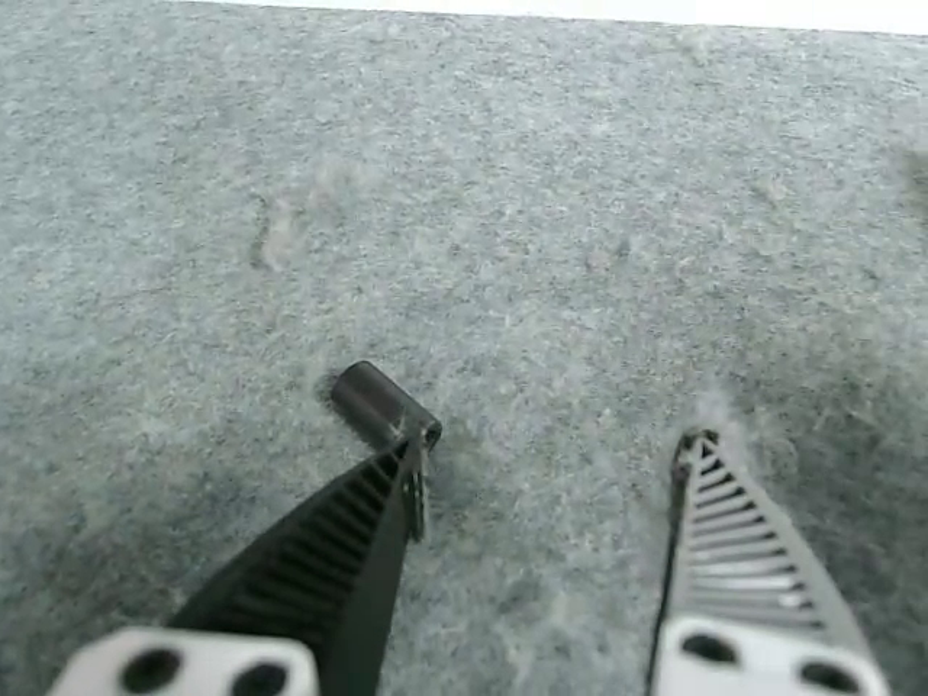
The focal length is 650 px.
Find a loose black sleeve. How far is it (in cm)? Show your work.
Position in the image: (380, 405)
Edges: (362, 436), (402, 390)
Span in pixels = sqrt((402 - 362)^2 + (436 - 390)^2) = 61 px
Physical span ≈ 1.9 cm
Depth = focal length * physical span / span in pixels = 650 * 1.9 / 61 = 20.2 cm
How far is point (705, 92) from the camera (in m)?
0.34
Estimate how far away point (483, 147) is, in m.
0.31
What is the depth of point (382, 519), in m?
0.11
